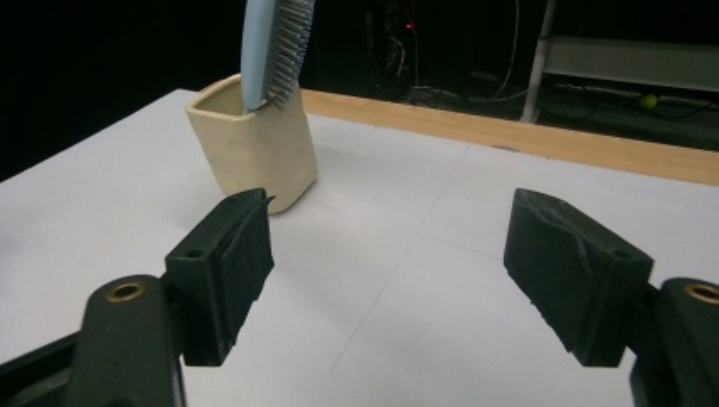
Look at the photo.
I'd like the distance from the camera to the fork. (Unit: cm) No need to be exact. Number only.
not visible

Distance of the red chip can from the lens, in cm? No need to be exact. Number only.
can't see any red chip can

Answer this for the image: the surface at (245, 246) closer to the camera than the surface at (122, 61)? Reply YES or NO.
YES

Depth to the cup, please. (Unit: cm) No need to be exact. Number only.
30

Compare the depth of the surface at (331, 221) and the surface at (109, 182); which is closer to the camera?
surface at (331, 221)

